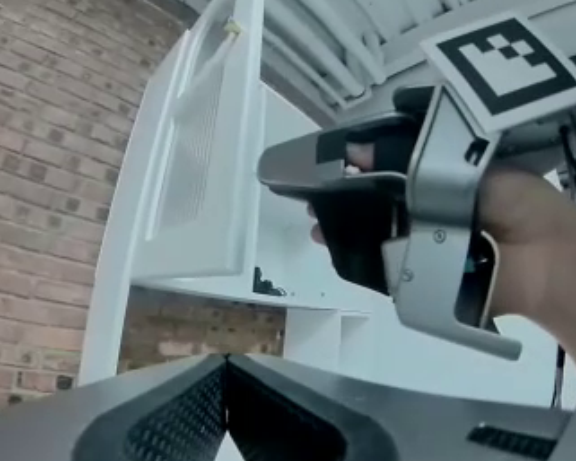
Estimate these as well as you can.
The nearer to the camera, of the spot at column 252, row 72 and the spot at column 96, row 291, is the spot at column 252, row 72.
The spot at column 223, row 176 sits 25.4 centimetres from the camera.
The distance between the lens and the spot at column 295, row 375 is 8.8 centimetres.
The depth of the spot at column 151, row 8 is 84.3 centimetres.
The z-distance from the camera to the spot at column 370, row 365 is 104.9 centimetres.
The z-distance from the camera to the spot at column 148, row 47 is 80.9 centimetres.
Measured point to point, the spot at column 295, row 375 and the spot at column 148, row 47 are 116.0 centimetres apart.
